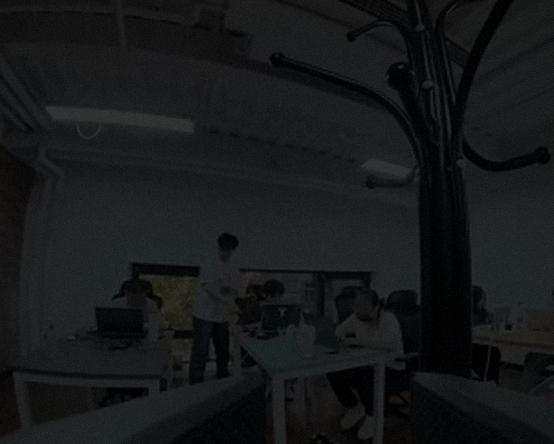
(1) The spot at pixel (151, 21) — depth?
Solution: 5.6 ft
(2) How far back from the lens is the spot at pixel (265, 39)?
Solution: 5.0 ft
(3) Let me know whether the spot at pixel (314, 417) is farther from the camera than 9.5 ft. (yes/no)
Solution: no
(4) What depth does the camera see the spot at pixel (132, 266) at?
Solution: 10.7 ft
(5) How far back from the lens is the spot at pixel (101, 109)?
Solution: 6.3 ft
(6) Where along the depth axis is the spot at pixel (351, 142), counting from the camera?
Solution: 11.0 ft
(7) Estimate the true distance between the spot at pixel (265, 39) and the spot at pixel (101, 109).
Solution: 4.3 ft
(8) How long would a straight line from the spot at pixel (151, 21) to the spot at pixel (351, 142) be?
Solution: 8.2 ft
